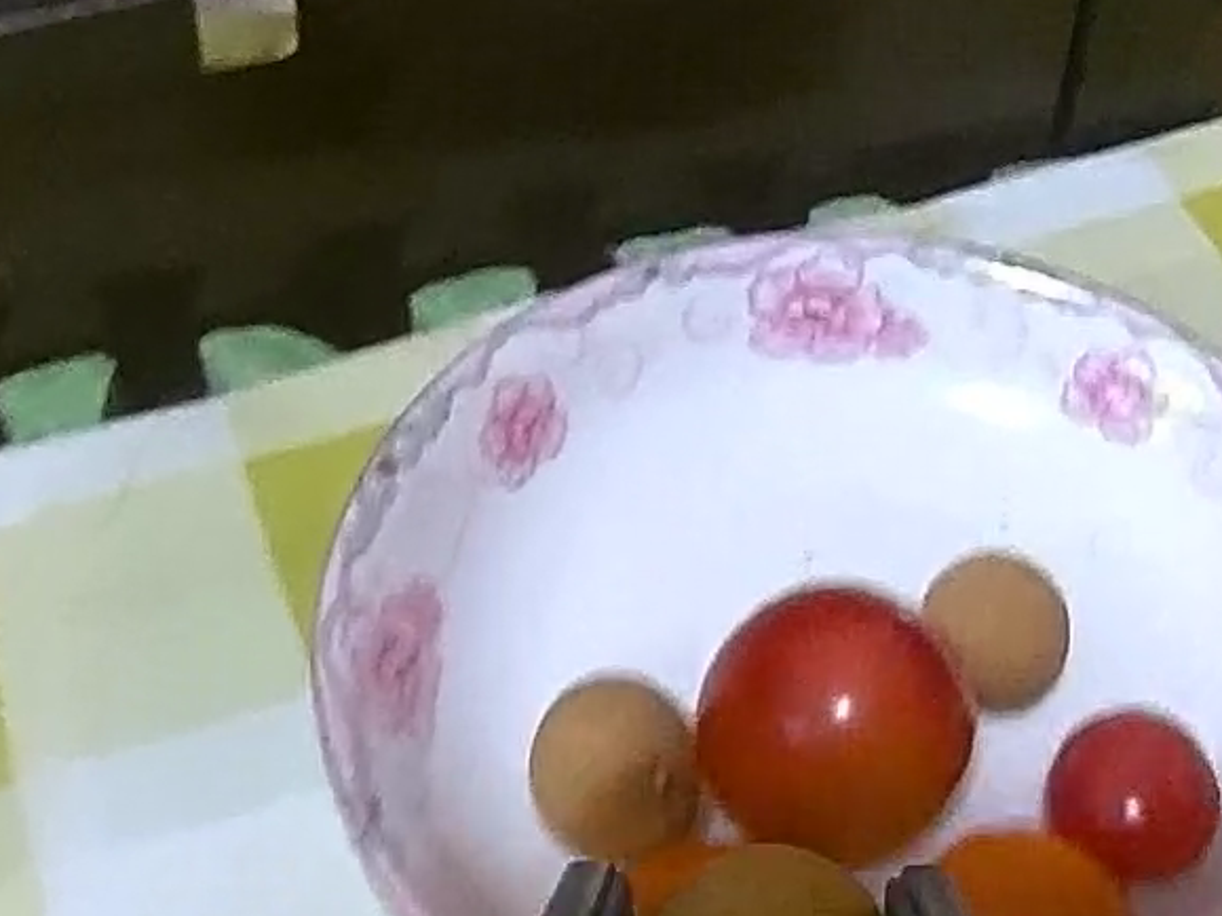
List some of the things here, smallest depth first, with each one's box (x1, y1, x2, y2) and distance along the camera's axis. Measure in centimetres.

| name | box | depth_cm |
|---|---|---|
| red ball | [694, 587, 975, 867] | 22.6 |
| red ball | [1045, 709, 1222, 884] | 23.9 |

